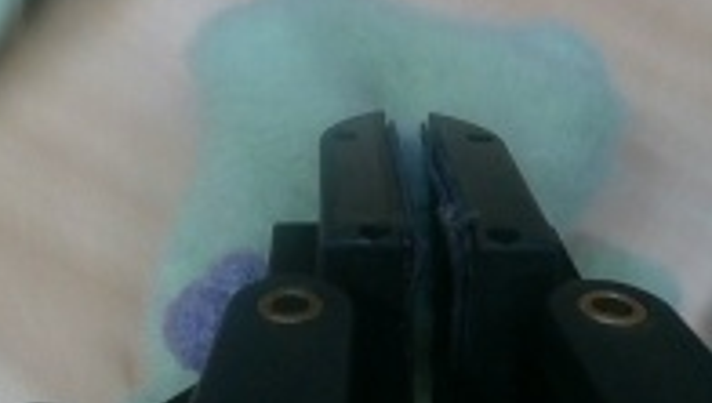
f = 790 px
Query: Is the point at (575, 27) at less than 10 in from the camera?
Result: yes
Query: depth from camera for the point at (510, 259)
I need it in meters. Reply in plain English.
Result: The z-distance from the camera to the point at (510, 259) is 0.076 m.
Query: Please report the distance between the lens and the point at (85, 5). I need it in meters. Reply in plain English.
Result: The point at (85, 5) lies at roughly 0.162 m from the camera.
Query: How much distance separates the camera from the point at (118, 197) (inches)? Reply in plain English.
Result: From the lens, the point at (118, 197) is about 5.8 in away.
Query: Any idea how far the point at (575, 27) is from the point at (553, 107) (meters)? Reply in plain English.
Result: The 3D distance between the point at (575, 27) and the point at (553, 107) comes to 0.032 m.
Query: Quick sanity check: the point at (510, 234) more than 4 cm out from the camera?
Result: yes
